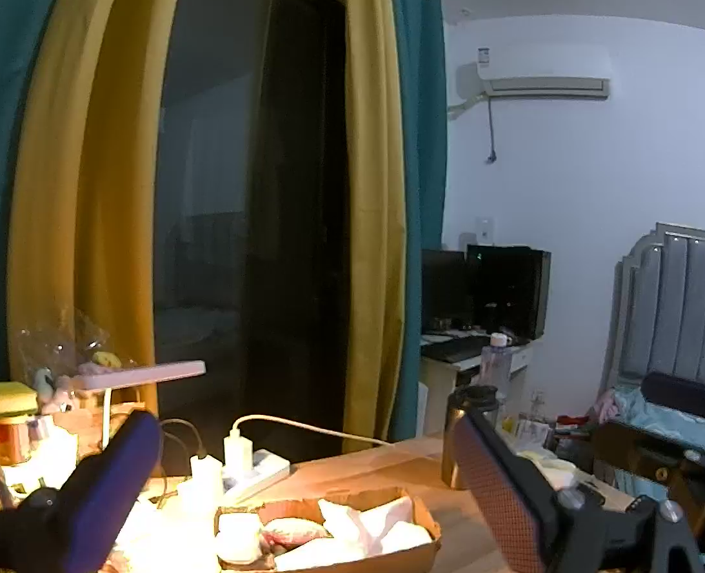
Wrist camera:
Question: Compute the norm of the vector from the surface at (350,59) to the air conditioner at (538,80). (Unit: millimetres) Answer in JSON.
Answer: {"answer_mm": 1480}

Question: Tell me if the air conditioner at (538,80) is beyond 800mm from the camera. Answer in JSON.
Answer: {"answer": true}

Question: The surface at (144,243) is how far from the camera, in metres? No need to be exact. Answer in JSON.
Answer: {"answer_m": 0.57}

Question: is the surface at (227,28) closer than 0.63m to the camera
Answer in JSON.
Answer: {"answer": false}

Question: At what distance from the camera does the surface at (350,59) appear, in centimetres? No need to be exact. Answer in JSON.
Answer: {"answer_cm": 112}

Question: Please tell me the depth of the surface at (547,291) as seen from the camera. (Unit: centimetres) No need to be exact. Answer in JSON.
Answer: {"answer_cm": 192}

